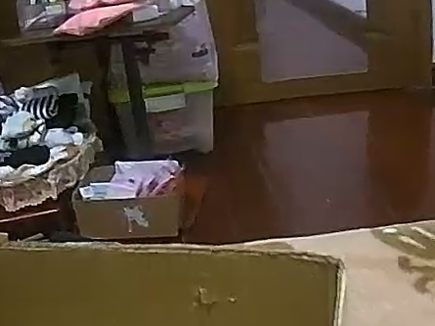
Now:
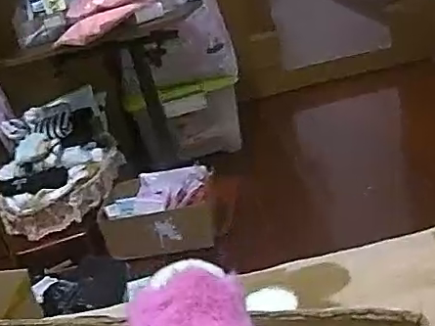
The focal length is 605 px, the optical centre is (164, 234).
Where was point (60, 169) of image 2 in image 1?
[42, 148]
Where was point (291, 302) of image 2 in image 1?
hidden
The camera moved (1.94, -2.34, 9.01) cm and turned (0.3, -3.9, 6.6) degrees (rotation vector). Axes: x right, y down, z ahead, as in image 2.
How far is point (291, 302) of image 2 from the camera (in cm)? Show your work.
In image 1: hidden, so can't triangulate
Depth by eye ≈ 37.9 cm
